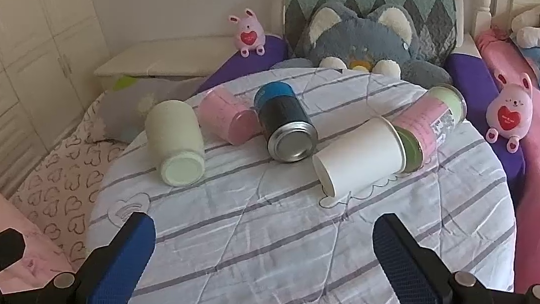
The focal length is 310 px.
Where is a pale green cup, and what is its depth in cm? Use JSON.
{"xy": [175, 142], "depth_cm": 36.5}
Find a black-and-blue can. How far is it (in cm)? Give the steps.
Position in the image: (286, 119)
Endpoints: (262, 128), (307, 115)
Span in pixels = sqrt((307 - 262)^2 + (128 - 115)^2) = 47 px
Real span ≈ 5.8 cm
Depth = focal length * real span / span in pixels = 310 * 5.8 / 47 = 38.3 cm
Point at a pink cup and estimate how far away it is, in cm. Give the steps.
Position in the image: (227, 115)
Endpoints: (202, 100), (253, 137)
Span in pixels = sqrt((253 - 202)^2 + (137 - 100)^2) = 63 px
Real span ≈ 9.0 cm
Depth = focal length * real span / span in pixels = 310 * 9.0 / 63 = 44.3 cm
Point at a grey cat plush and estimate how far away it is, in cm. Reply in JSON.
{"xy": [360, 43], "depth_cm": 93.0}
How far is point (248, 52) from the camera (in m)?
1.047
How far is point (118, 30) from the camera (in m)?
1.840
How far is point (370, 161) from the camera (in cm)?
30.8
